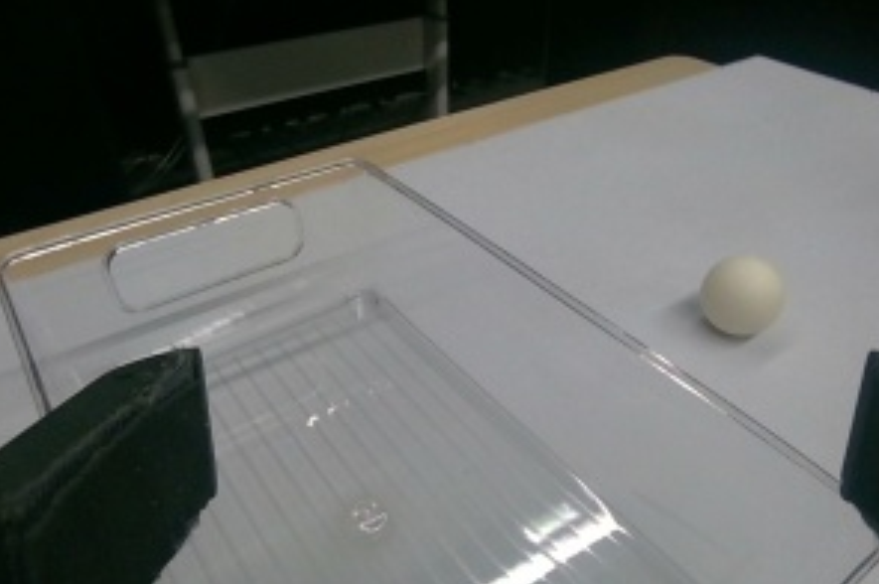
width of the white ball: 4 centimetres
